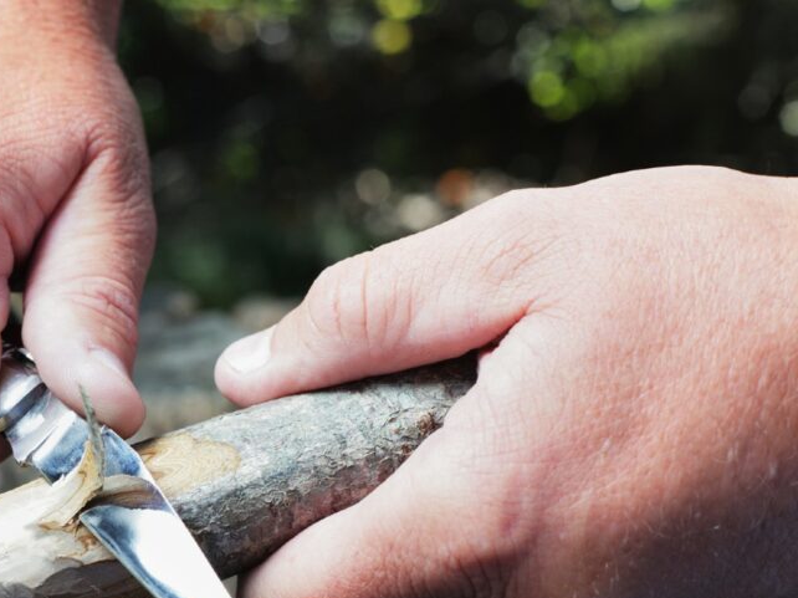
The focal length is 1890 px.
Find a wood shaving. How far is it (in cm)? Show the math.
Position in the image: (92, 481)
Edge pixels: (66, 530), (103, 429)
Size in the image = sqrt((103 - 66)**2 + (530 - 429)**2) = 108 px
True size ~ 2.1 cm
Depth = focal length * true size / size in the image = 1890 * 2.1 / 108 = 36.8 cm
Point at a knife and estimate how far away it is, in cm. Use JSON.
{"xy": [122, 519], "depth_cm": 36.9}
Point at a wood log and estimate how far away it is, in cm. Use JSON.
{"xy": [204, 486], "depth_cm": 37.7}
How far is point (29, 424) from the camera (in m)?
0.41
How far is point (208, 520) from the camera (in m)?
0.38
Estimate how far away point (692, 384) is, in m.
0.35
